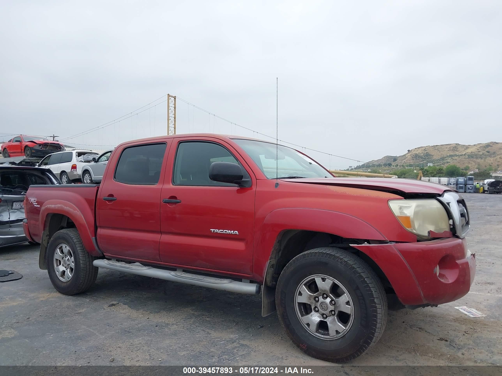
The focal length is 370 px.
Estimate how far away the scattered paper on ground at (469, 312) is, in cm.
399.3
